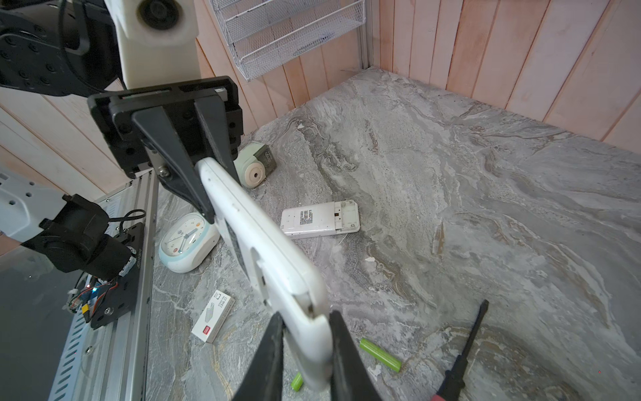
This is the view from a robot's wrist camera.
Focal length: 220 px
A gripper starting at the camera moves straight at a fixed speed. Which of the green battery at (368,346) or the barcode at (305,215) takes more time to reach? the barcode
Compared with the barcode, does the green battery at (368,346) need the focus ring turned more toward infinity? no
